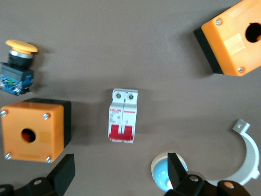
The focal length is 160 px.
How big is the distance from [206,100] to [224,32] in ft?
0.381

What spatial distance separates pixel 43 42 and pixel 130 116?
18.8cm

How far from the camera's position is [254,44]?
0.184 meters

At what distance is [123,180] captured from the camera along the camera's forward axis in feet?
0.987

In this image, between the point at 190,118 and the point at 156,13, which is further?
the point at 190,118

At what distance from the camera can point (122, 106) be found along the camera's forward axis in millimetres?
210

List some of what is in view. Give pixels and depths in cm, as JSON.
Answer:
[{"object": "circuit breaker", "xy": [122, 116], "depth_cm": 20.7}]

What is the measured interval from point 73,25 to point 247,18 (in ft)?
0.773

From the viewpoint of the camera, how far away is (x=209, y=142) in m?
0.279

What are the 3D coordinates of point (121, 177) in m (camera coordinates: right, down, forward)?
(-0.019, 0.151, 0.300)

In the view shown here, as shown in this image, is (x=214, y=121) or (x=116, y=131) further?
(x=214, y=121)

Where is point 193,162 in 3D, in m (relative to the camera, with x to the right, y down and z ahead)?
(0.114, 0.118, 0.288)

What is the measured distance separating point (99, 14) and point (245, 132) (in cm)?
31.5

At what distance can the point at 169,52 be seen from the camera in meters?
0.250

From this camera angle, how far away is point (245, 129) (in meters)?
0.253

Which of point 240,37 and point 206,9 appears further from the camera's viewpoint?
point 206,9

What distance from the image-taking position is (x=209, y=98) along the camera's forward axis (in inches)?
10.35

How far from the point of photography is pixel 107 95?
0.879 feet
